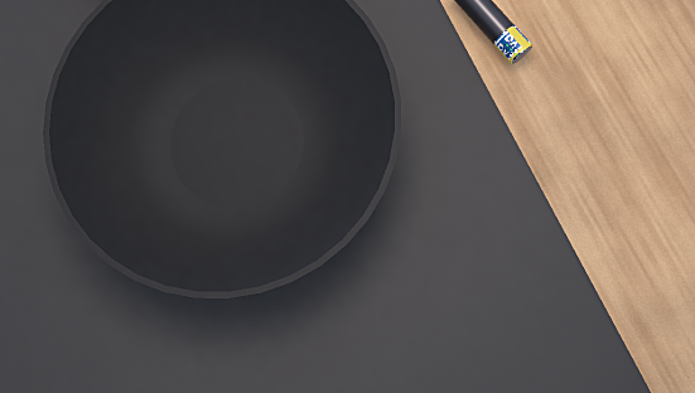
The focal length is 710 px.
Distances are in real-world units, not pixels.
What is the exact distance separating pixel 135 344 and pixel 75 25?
18.2cm

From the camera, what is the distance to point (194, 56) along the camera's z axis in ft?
1.246

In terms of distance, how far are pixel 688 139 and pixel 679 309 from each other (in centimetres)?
8.8

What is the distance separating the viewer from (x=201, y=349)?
35.8cm

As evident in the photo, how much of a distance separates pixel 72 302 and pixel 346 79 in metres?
0.183

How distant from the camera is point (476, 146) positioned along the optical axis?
14.74 inches

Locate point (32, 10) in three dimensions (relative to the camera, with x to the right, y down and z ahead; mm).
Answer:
(-179, -106, 399)

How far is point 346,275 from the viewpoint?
36.3 cm

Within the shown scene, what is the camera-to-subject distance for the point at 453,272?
36.2 centimetres

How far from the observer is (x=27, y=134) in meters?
0.384

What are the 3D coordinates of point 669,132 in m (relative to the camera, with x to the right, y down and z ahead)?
(0.166, -0.033, 0.374)

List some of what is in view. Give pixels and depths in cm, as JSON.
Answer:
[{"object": "battery", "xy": [491, 20], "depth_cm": 37.5}, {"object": "bowl", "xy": [222, 125], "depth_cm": 37.7}]

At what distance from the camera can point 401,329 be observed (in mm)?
357

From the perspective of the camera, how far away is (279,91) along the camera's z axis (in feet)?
1.246
